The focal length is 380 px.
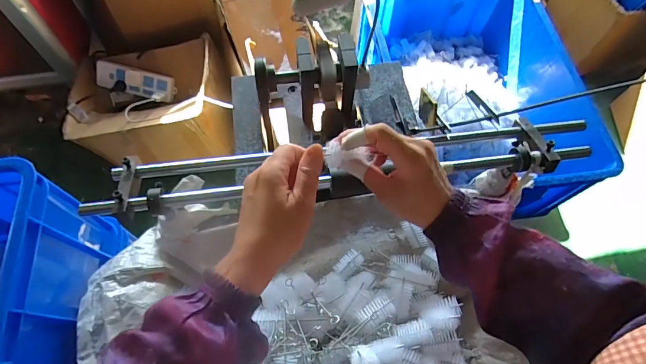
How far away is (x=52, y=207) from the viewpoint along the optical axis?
22.86 inches

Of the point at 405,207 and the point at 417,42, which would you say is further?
the point at 417,42

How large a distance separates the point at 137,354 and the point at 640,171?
1.524 m

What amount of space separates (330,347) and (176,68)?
1.088m

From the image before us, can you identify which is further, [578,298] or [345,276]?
[345,276]

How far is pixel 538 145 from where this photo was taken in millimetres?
506

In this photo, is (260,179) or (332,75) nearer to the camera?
(260,179)

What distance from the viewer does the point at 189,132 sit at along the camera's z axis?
1113 millimetres

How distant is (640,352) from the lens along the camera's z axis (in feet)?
0.907

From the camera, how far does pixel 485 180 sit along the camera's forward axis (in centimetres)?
56.6

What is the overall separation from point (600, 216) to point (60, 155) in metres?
1.984

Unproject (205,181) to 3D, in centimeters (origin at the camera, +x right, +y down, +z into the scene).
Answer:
(-16.8, 0.0, 54.8)

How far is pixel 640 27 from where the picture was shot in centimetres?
141.3

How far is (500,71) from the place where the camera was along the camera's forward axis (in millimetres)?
1052

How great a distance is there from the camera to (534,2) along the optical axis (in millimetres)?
894

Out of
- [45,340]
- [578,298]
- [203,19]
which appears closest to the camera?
[578,298]

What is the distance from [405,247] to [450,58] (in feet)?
2.193

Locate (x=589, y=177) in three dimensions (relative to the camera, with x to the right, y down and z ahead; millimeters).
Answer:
(499, -8, 721)

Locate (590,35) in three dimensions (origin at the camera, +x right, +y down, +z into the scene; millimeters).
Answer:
(927, -509, 1333)

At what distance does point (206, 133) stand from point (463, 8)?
795 millimetres

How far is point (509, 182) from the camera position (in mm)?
561

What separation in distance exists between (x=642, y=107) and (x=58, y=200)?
5.210ft

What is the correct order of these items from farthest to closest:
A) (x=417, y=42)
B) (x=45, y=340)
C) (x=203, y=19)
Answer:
(x=203, y=19) > (x=417, y=42) > (x=45, y=340)
